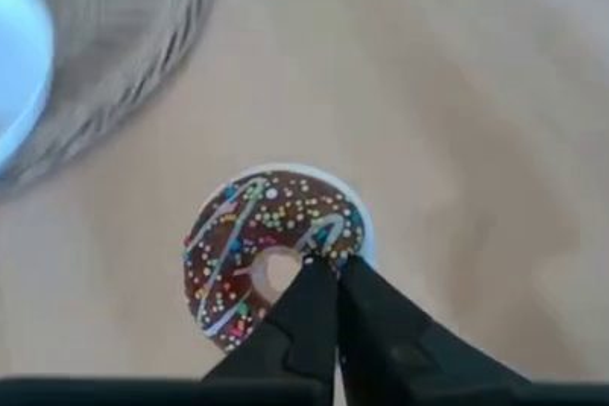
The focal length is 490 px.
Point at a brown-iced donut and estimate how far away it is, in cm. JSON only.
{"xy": [280, 209], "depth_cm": 11.4}
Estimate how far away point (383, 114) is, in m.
0.289
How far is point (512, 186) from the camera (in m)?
0.264
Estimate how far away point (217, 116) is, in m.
0.289
